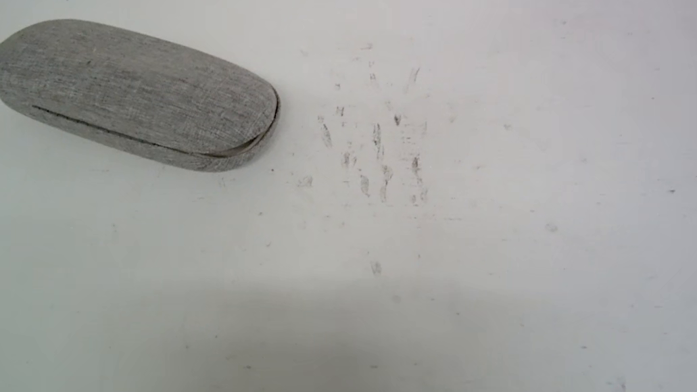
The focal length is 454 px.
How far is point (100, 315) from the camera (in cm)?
18.8
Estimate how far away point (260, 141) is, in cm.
21.8
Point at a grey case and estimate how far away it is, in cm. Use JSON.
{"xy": [130, 93], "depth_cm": 22.5}
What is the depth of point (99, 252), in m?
0.20
